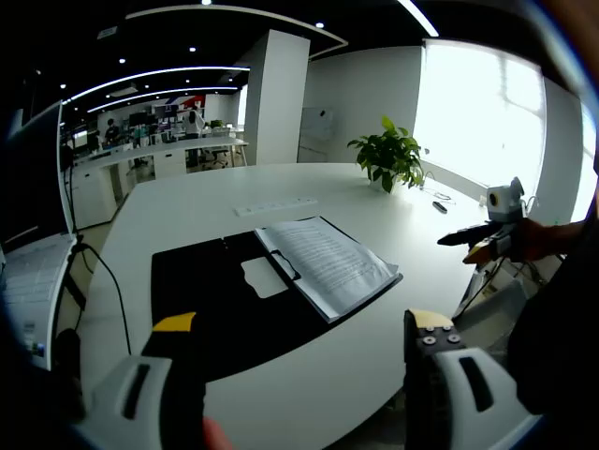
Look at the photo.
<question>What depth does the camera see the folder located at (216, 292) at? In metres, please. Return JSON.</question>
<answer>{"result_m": 0.316}</answer>
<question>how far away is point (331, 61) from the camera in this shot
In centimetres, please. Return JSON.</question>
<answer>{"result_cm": 271.8}</answer>
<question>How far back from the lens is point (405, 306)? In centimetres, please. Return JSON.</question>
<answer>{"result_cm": 32.3}</answer>
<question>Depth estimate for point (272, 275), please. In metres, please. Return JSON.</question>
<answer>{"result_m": 0.374}</answer>
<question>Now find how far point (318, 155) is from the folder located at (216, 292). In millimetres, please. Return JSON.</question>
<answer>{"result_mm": 3572}</answer>
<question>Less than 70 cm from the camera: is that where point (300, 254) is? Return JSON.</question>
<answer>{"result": true}</answer>
